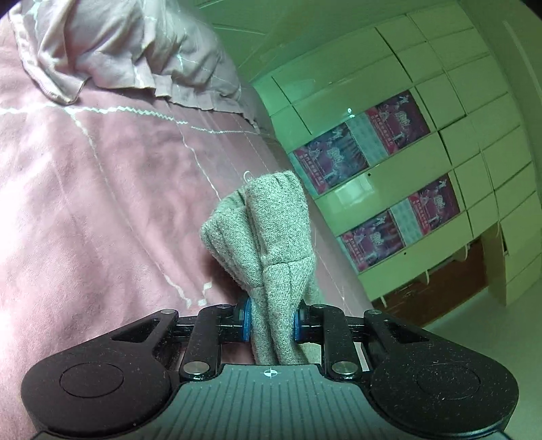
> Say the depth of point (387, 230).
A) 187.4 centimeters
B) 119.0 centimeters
A
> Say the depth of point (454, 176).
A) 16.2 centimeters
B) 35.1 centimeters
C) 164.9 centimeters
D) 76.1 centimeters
C
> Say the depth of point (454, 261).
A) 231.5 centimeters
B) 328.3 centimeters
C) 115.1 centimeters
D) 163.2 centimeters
A
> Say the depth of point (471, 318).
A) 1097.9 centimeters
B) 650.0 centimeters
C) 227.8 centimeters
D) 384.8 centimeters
C
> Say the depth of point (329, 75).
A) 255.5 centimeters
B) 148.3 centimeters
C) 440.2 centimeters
B
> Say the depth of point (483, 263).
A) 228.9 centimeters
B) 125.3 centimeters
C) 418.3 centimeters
A
